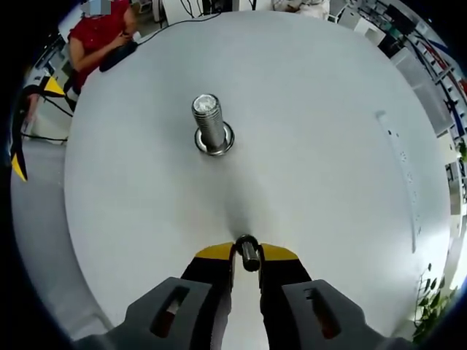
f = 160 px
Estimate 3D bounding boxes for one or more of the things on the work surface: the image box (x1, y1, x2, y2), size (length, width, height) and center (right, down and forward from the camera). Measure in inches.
1. silver metal bolt: [192, 94, 234, 155], [1.4, 1.0, 2.7], [-0.7, -1.4, 4.9] in

